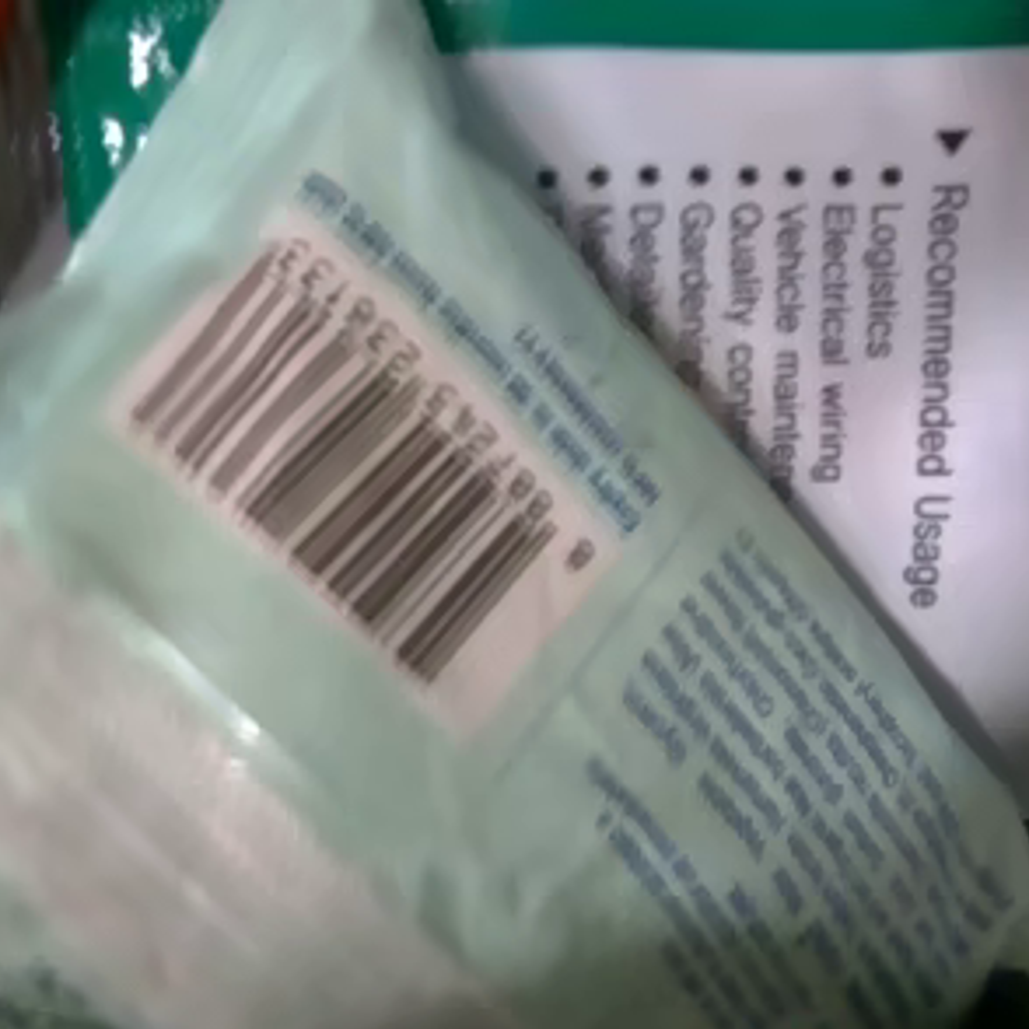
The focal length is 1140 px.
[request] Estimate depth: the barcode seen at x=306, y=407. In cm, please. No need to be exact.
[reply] 8 cm or so.
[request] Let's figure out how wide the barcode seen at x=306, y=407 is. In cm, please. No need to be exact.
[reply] The barcode seen at x=306, y=407: about 2 cm.
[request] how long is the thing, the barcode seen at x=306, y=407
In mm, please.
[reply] Around 31 mm, longest side.
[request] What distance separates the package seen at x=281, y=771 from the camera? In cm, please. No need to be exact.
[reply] About 7 cm.
